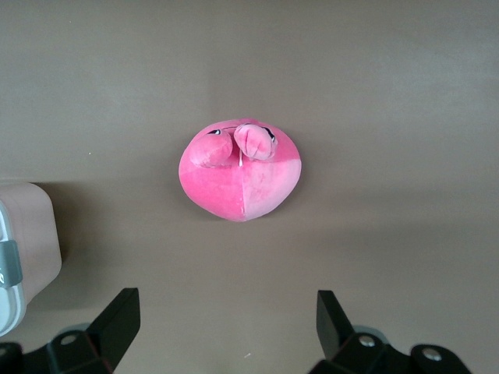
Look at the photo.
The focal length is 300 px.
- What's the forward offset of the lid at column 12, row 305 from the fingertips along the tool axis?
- 25.4 centimetres from the fingertips.
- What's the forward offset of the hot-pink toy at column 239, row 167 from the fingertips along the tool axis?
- 23.7 centimetres from the fingertips.
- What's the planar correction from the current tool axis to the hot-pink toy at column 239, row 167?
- Move 0.2 centimetres to the left and 5.9 centimetres up.
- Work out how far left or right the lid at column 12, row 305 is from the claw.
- Should be 32.9 centimetres to the left.
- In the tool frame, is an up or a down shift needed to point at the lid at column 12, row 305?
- To aim directly at the lid at column 12, row 305, the end effector must shift, in its own frame, down.
